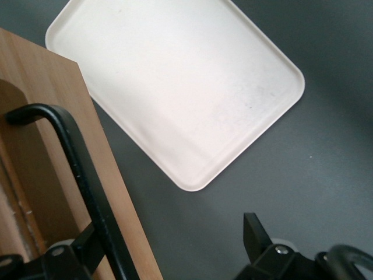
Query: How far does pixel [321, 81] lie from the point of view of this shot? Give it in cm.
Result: 35.3 cm
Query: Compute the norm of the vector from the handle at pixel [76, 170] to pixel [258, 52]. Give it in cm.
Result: 33.5 cm
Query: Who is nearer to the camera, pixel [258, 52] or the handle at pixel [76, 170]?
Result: the handle at pixel [76, 170]
